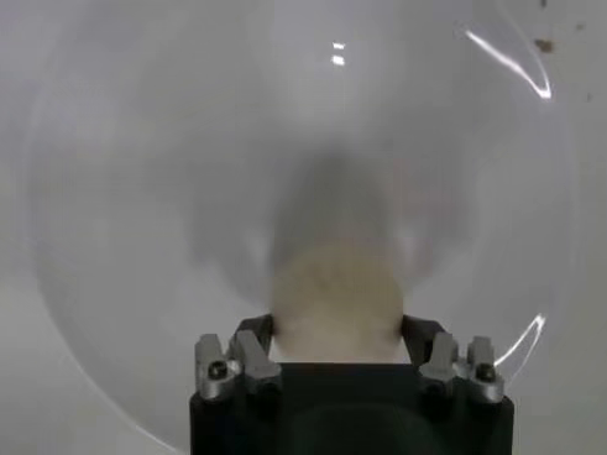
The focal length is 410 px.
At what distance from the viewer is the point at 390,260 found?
25.2cm

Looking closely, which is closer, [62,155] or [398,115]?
[62,155]

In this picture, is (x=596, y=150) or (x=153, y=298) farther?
(x=596, y=150)

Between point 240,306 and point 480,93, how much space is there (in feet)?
0.64

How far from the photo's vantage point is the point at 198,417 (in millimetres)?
134

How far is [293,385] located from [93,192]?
163mm

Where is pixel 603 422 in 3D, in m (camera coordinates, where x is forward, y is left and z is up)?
(0.272, -0.210, -0.136)

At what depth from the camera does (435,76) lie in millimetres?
246

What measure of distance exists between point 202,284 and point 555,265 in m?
0.22

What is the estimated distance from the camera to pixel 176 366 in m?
0.24

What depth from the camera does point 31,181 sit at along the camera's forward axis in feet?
0.73

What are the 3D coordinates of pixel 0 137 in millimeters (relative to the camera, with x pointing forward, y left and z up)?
(236, 173, 51)

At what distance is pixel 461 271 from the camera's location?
25.2cm

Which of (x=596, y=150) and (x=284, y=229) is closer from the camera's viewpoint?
(x=284, y=229)

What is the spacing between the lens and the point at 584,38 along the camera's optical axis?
0.27 metres

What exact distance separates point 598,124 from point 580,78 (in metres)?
0.03

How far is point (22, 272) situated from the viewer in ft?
0.78

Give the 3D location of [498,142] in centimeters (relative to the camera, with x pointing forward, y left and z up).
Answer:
(24.5, -12.1, 5.2)

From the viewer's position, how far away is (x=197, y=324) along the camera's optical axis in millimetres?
243

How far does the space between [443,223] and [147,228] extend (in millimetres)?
180

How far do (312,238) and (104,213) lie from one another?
0.12 m
